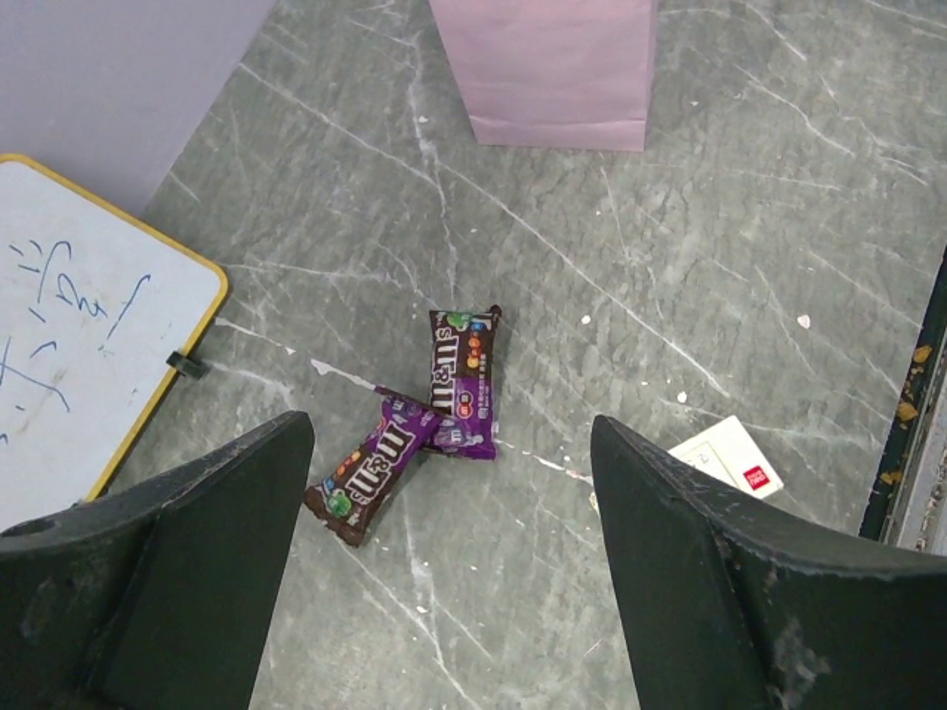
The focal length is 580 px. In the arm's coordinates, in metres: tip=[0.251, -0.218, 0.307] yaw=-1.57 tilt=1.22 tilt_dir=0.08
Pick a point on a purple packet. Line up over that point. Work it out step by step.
Purple packet: at (462, 363)
Going straight down, the gripper lands at: (564, 520)
Offset right in the image ~ -0.071 m
Offset up in the image ~ 0.116 m
Image right, in the arm's axes = (cos(yaw), sin(yaw)) = (cos(-1.57), sin(-1.57)) = (0.001, -1.000)
Image up, in the arm's axes = (-sin(yaw), cos(yaw)) = (1.000, 0.001)
Move = offset right * image right + offset up * image up = -0.071 * (0.001, -1.000) + 0.116 * (1.000, 0.001) = (0.116, 0.071) m
Goal = tip + move = (0.251, -0.218) + (0.116, 0.071) = (0.367, -0.147) m
Length of the move = sqrt(0.116**2 + 0.071**2) = 0.136 m
Already lined up (within 0.02 m)? 0.136 >= 0.02, so no
